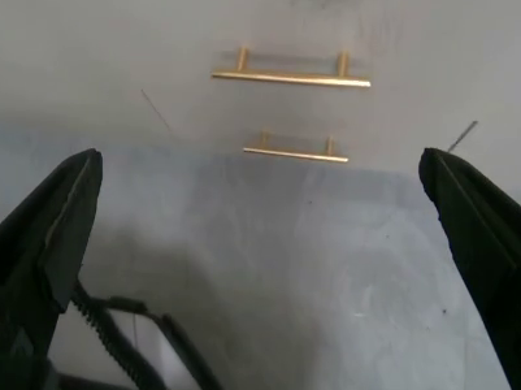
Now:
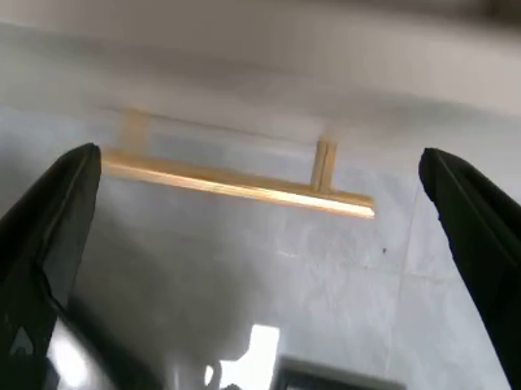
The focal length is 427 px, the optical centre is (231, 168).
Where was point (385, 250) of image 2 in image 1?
[445, 311]
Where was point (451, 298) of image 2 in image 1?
hidden
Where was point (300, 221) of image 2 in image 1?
[362, 284]
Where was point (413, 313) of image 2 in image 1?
[483, 375]
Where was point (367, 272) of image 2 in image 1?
[430, 332]
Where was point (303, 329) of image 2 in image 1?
[373, 388]
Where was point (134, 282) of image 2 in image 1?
[219, 338]
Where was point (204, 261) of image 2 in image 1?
[278, 320]
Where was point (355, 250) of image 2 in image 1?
[416, 311]
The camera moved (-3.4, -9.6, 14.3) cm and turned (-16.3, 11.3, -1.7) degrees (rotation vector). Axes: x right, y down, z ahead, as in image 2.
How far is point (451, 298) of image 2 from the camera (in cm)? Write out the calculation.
Match in image 1: hidden, so can't triangulate
Estimated depth ≈ 64.3 cm
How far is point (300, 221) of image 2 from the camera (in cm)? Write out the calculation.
Match in image 1: (362, 284)
Lens distortion: small
With the camera's turn undone = (362, 284) rotated by (16.3, -11.3, 1.7) degrees = (269, 160)
Parallax in y = 160 − 221 = -61 px
Pixels from centre = 160 − 168 = -8 px
Depth = (focal length × move down − pixels from centre × move ahead) / parallax = (427 × (-9.6) − (-8) × 14.3) / (-61) = (-4099.2 − (-114.4)) / (-61) = -3984.8 / (-61) = 65.3 cm
